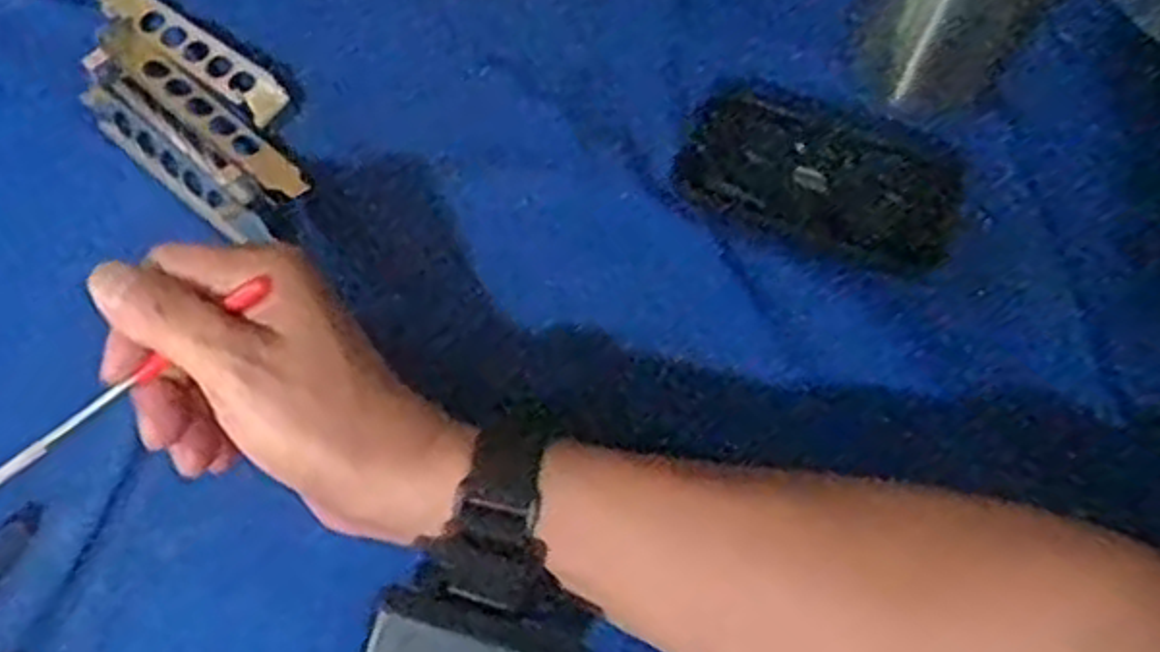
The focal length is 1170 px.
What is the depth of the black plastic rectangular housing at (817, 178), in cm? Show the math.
Edge pixels: (680, 146), (958, 220)
True size ≈ 12.0 cm
Size in the image = √((958 - 680)² + (220 - 146)²) = 288 px
Distance = focal length · true size / size in the image = 1170 · 12.0 / 288 = 48.8 cm
